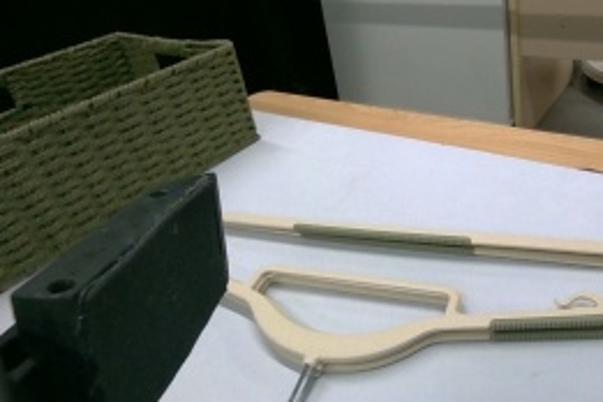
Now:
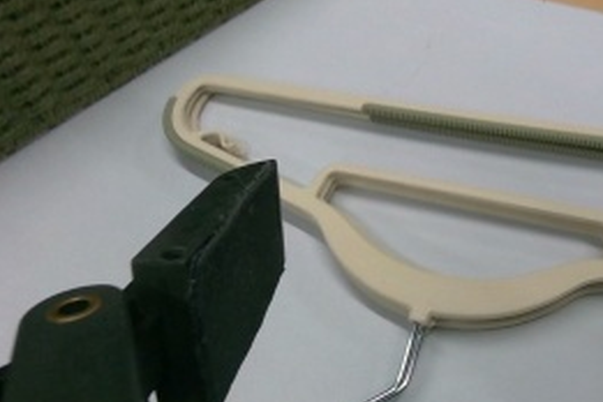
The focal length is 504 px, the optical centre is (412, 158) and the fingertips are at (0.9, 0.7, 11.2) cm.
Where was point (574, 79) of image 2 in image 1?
[451, 199]
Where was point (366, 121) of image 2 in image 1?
[298, 237]
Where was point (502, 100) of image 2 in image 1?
[397, 216]
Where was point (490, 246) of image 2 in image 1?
[370, 314]
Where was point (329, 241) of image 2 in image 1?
[257, 318]
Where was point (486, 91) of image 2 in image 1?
[387, 211]
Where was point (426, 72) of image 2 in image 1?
[346, 200]
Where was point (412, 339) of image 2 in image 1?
[306, 379]
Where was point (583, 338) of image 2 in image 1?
[424, 371]
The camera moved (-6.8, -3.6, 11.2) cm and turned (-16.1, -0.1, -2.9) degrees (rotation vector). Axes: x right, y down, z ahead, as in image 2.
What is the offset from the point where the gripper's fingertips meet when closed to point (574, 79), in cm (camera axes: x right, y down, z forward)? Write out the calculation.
In image 1: (451, 199)
Lens distortion: small
Corrected for the turn = (451, 199) rotated by (16.1, 0.1, 2.9) degrees = (454, 58)
Shift in x = 454 - 574 = -120 px
Pixels from centre = 454 - 412 = 42 px
Depth = (focal length * move right - pixels from centre * move ahead) / shift = (504 * (-6.8) - 42 * 11.2) / (-120) = (-3427.2 - 470.4) / (-120) = -3897.6 / (-120) = 32.5 cm
Right of the camera = (x - centre x) * depth / focal length = (574 - 412) * 32.5 / 504 = 10.4 cm
Down from the camera = (y - centre y) * depth / focal length = (79 - 158) * 32.5 / 504 = -5.1 cm
Offset = (right, down, depth) - fingertips = (10.4, -5.1, 32.5) - (0.9, 0.7, 11.2) = (9.5, -5.8, 21.3) cm
Between the fingers? no
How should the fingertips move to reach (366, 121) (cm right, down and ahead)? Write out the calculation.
In image 1: (298, 237)
Lens distortion: small
Corrected for the turn = (298, 237) rotated by (16.1, 0.1, 2.9) degrees = (299, 89)
Shift in x = 299 - 366 = -67 px
Pixels from centre = 299 - 412 = -113 px
Depth = (focal length * move right - pixels from centre * move ahead) / shift = (504 * (-6.8) - (-113) * 11.2) / (-67) = (-3427.2 - (-1265.6)) / (-67) = -2161.6 / (-67) = 32.3 cm
Right of the camera = (x - centre x) * depth / focal length = (366 - 412) * 32.3 / 504 = -2.9 cm
Down from the camera = (y - centre y) * depth / focal length = (121 - 158) * 32.3 / 504 = -2.4 cm
Offset = (right, down, depth) - fingertips = (-2.9, -2.4, 32.3) - (0.9, 0.7, 11.2) = (-3.8, -3.1, 21.1) cm
Between the fingers? no
